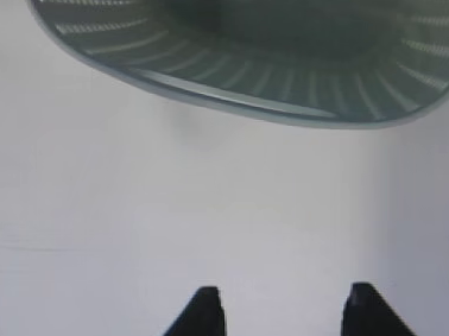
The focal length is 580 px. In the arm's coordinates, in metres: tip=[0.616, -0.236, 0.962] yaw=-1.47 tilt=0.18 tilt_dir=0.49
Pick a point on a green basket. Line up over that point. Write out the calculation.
Green basket: pixel (315, 20)
Spot straight below the gripper: (297, 146)
Error right in the image: about 0.008 m
Error up in the image: about 0.058 m
Image right, in the arm's axes = (cos(yaw), sin(yaw)) = (cos(-1.47), sin(-1.47)) = (0.101, -0.995)
Image up, in the arm's axes = (-sin(yaw), cos(yaw)) = (0.995, 0.101)
Move = error right * image right + error up * image up = 0.008 * (0.101, -0.995) + 0.058 * (0.995, 0.101) = (0.059, -0.002) m
Goal = tip + move = (0.616, -0.236) + (0.059, -0.002) = (0.675, -0.238) m
Distance to move = sqrt(0.059^2 + (-0.002)^2) = 0.059 m
Lined up before the move (within 0.02 m)? 0.059 >= 0.02, so no
